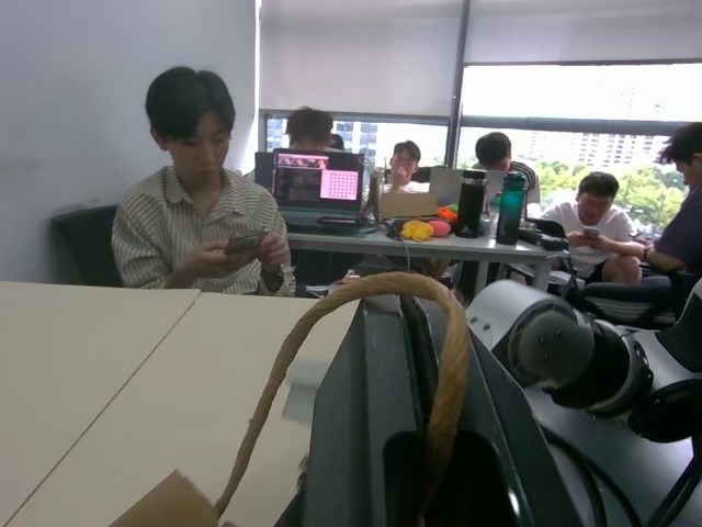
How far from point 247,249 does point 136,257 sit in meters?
0.26

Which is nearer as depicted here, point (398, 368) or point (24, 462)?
point (398, 368)

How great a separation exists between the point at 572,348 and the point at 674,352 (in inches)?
4.10

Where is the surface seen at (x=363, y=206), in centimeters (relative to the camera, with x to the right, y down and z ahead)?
(4.0, -17.9, 132.4)

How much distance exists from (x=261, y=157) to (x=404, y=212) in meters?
0.47

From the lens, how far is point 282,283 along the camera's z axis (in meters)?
0.99

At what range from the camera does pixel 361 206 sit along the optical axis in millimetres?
1320

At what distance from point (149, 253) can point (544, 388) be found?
0.85 m

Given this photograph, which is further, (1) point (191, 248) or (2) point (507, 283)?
(1) point (191, 248)

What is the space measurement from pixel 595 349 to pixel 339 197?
3.533 ft

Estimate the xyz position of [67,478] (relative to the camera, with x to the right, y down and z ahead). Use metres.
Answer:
(-0.229, 0.172, 0.347)

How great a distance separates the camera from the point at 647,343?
334mm

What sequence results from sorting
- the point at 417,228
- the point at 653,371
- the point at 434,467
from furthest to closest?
1. the point at 417,228
2. the point at 653,371
3. the point at 434,467

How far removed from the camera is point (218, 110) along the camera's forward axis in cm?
90.9

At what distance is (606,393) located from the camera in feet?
0.98

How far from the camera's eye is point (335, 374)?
71 millimetres

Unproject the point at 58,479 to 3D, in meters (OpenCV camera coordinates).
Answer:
(-0.235, 0.172, 0.345)

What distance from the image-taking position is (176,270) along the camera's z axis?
0.92 meters

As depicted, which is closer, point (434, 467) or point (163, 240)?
point (434, 467)

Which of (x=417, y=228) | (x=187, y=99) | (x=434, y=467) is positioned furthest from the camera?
(x=417, y=228)

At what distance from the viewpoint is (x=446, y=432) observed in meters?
0.06

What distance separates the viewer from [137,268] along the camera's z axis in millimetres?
926

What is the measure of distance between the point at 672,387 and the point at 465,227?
3.289ft
